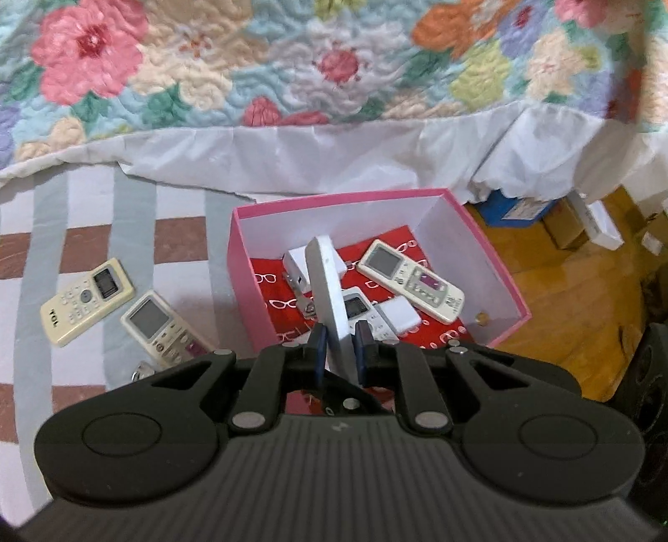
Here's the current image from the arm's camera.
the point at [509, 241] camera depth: 0.580 metres
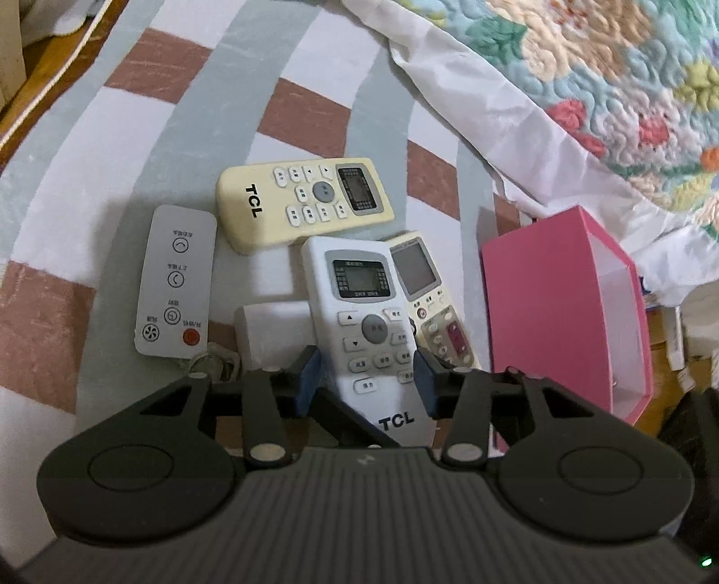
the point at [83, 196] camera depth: 0.139 metres
